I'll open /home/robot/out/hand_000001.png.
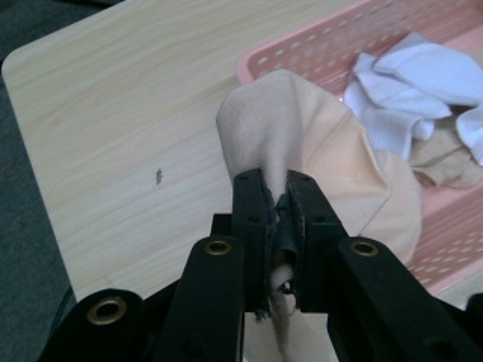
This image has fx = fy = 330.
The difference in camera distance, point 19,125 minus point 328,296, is 263 millimeters.
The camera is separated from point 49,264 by 928 millimeters.
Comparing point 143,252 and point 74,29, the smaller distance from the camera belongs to point 143,252.
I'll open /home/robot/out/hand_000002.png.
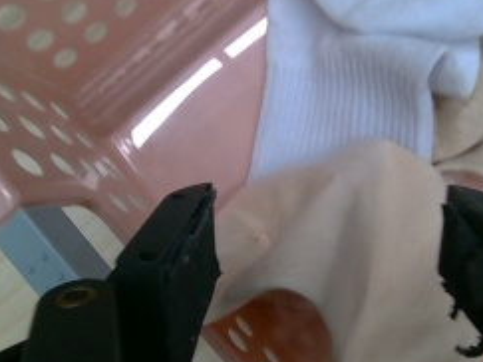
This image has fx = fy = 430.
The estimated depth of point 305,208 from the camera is 140 millimeters.
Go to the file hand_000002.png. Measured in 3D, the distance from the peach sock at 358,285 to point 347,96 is 75 millimeters.
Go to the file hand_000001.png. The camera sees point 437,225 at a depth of 287 millimeters.
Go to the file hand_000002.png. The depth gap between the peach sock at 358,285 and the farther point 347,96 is 40 millimeters.
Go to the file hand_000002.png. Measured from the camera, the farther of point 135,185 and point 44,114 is point 135,185.
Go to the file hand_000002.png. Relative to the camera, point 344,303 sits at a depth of 124 millimeters.
